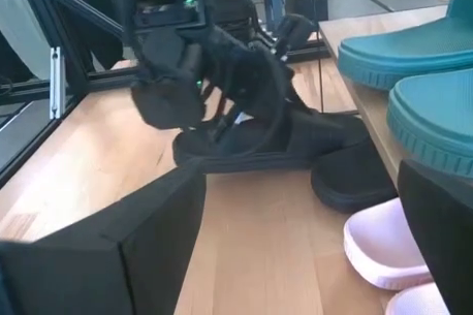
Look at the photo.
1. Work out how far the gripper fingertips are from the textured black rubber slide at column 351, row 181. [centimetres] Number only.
26.9
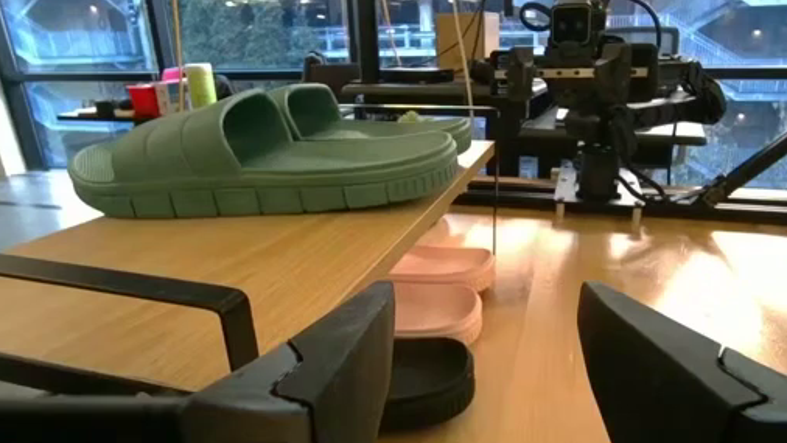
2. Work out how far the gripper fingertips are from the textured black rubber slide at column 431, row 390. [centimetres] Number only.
25.5
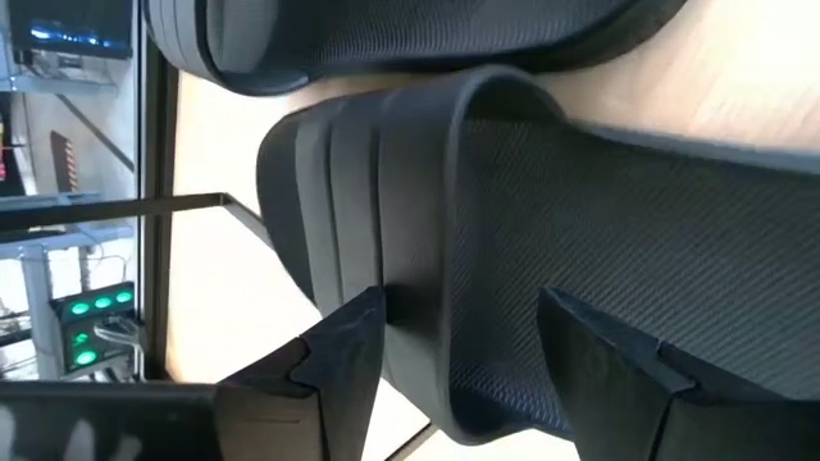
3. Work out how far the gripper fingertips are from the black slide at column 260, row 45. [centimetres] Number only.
13.5
